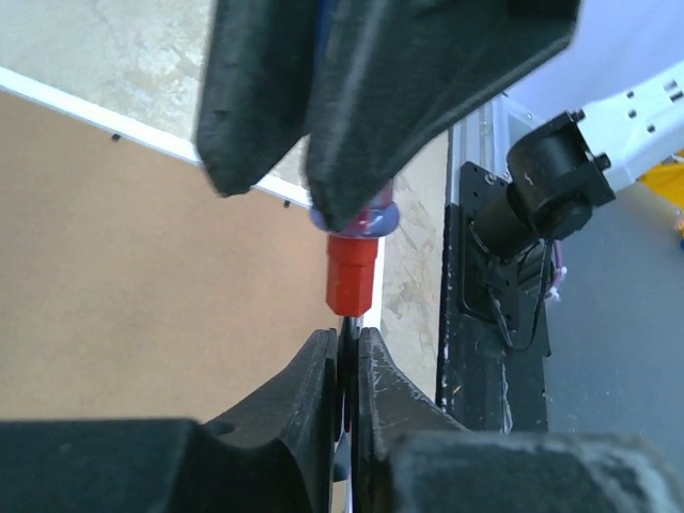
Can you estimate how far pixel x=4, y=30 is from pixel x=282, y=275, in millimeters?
270 mm
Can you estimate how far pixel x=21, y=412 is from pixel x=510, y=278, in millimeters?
407 mm
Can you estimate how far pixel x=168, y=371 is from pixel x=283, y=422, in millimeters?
228 mm
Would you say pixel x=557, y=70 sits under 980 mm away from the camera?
yes
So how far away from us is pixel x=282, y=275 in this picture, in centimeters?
34.8 cm
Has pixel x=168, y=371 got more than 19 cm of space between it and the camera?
yes
